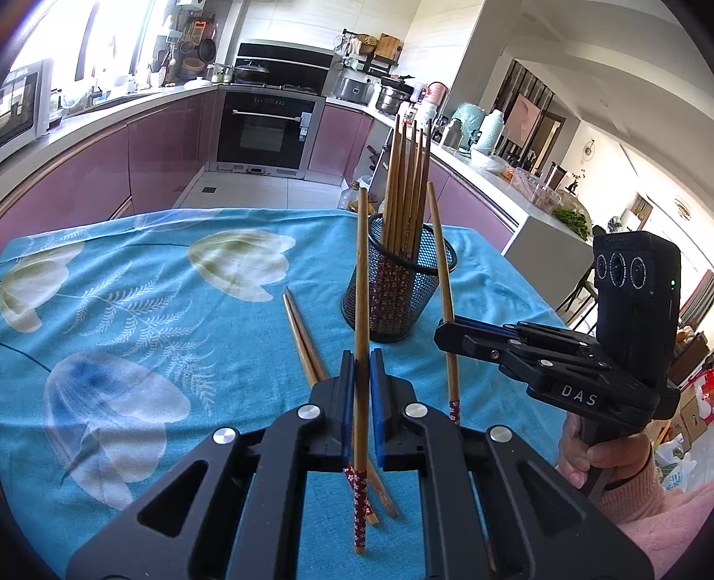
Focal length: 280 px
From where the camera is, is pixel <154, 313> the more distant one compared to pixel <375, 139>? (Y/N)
N

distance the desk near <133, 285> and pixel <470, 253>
approx. 0.526 meters

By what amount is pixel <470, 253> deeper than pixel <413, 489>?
approx. 0.325 meters

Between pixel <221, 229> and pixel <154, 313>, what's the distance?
approx. 0.148 meters

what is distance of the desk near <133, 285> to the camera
approx. 0.212 meters

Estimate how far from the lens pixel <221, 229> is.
approx. 0.314 meters

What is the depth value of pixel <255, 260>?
approx. 0.300 meters

